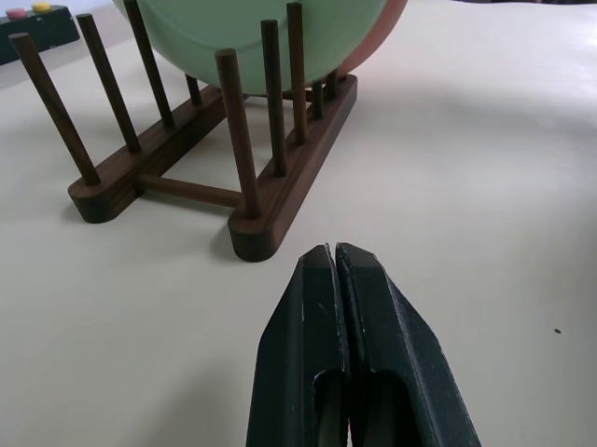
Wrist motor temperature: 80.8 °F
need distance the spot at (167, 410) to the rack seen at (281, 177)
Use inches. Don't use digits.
Five inches.
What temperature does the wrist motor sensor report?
The wrist motor sensor reports 80.8 °F.
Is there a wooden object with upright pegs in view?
Yes, there is.
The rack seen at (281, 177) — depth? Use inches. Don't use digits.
Eight inches.
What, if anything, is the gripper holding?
The gripper isn't holding anything.
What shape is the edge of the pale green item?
Curved, like part of a circle.
